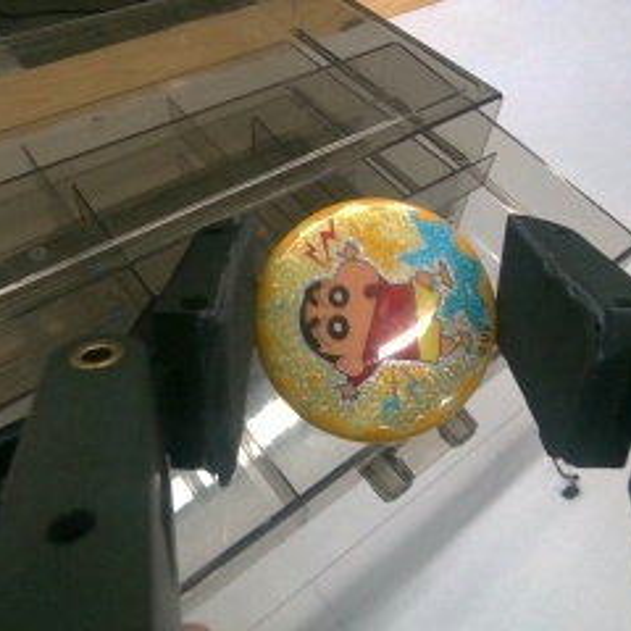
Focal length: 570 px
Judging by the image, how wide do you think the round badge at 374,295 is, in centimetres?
4.4 cm
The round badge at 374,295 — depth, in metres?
0.103 m
